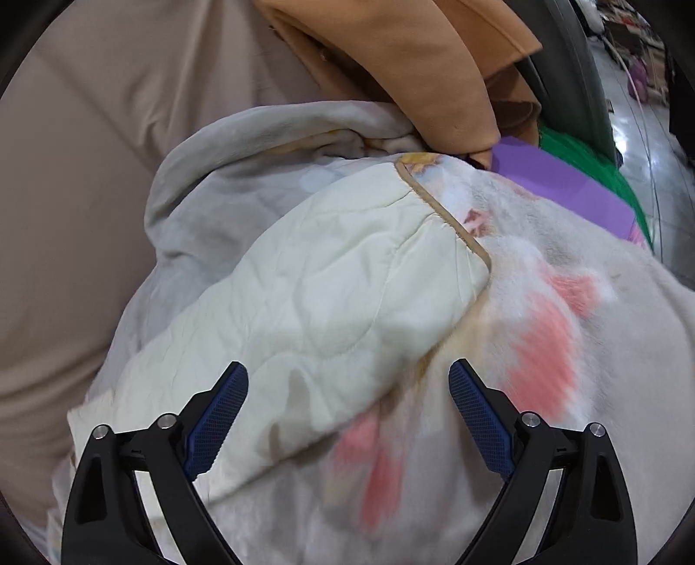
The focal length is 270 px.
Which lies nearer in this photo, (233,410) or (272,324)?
(233,410)

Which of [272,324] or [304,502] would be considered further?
[272,324]

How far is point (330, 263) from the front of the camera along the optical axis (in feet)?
0.48

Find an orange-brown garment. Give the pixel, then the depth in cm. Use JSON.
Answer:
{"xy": [413, 64], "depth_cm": 16.6}

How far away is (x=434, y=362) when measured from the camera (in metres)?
0.11

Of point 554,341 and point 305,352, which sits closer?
point 554,341

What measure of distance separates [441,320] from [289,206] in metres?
0.15

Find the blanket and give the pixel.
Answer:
(586, 413)

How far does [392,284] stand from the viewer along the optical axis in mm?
124

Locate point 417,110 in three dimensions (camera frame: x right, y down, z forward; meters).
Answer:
(0.068, -0.173, 0.207)

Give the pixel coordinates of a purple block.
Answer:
[560,183]

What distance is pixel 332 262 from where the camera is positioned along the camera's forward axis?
0.481 ft

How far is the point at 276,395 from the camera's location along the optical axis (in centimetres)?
12.7

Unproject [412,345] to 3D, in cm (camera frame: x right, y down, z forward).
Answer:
(2.8, 2.2, 11.2)

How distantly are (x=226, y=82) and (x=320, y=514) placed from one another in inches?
14.98

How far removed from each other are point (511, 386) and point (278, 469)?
118mm

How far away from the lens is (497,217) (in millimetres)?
140

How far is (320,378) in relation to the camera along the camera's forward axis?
121 mm

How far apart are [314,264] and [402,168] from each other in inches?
3.41

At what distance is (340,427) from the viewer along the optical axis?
0.11m
